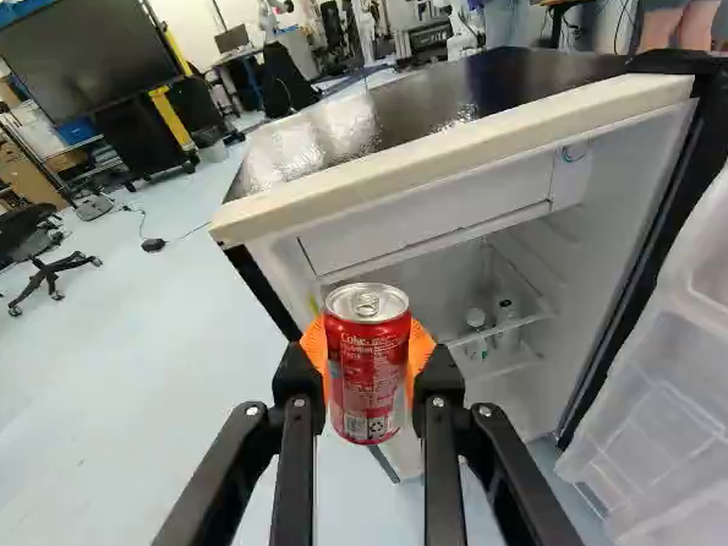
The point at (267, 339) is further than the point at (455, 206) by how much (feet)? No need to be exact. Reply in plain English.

3 ft behind.

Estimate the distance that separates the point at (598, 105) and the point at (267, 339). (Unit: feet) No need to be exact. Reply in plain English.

About 4 ft.

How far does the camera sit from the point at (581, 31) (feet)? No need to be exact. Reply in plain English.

That's 7 ft.

